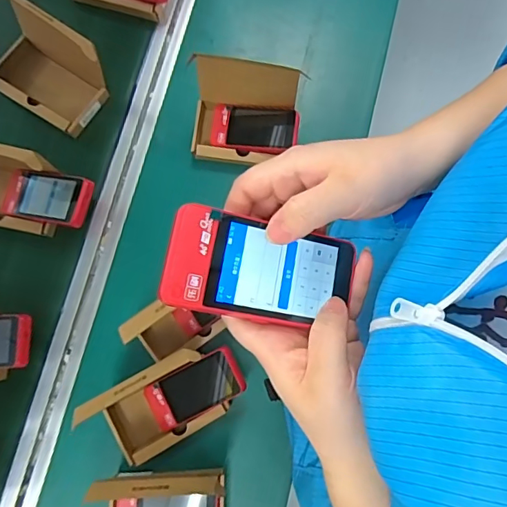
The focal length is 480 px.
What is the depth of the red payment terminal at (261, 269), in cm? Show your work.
Edges: (166, 252), (350, 292)
Physical size ≈ 12.1 cm
Size in the image = √((350 - 166)² + (292 - 252)²) = 188 px
Depth = focal length · physical size / size in the image = 480 · 12.1 / 188 = 30.9 cm
